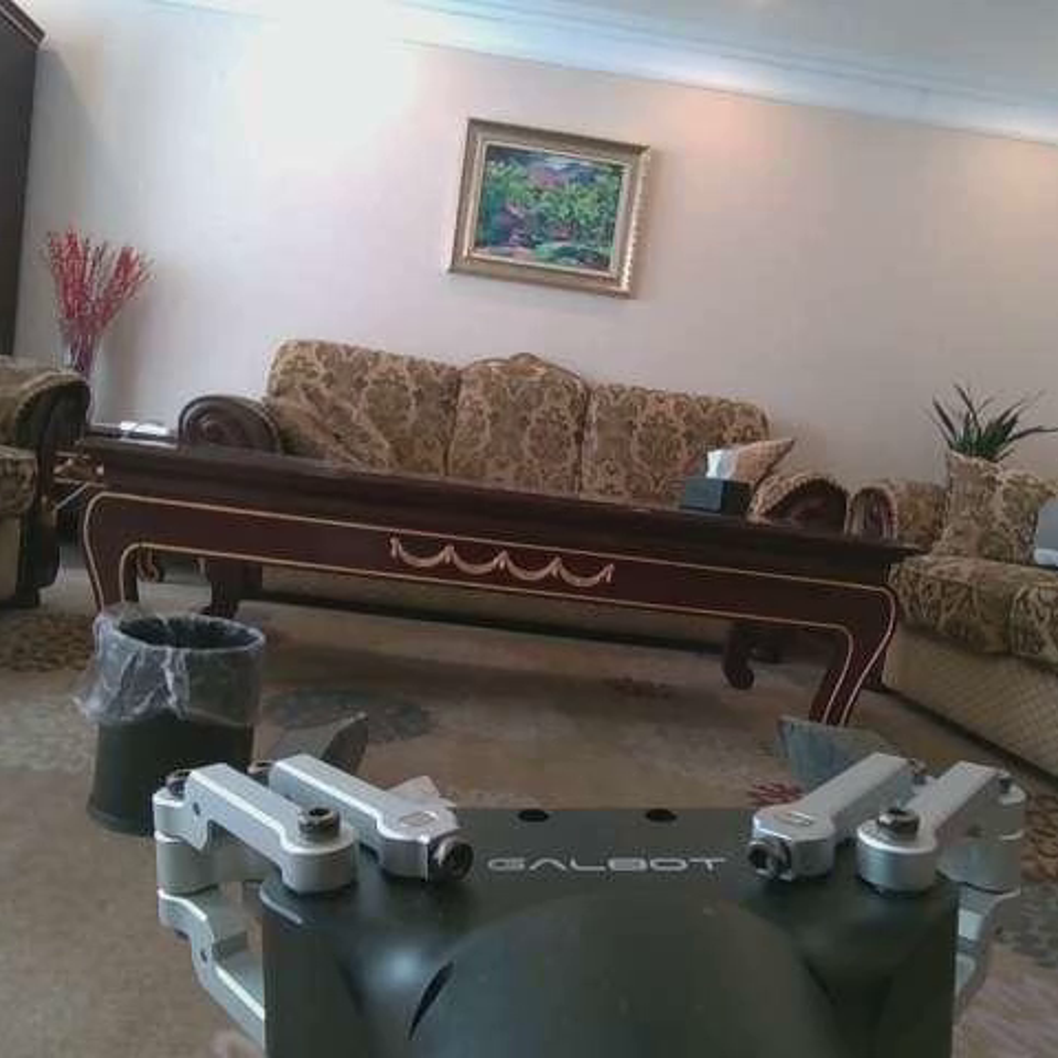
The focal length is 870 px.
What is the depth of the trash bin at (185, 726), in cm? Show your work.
Actual size ≈ 22.9 cm
Opposite edges: (86, 714), (253, 735)
Size in pixels = sqrt((253 - 86)^2 + (735 - 714)^2) = 168 px
Distance from the camera = focal length * actual size / size in pixels = 870 * 22.9 / 168 = 118.6 cm
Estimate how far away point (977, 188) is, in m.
3.874
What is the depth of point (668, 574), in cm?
179.0
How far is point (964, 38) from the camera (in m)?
3.523
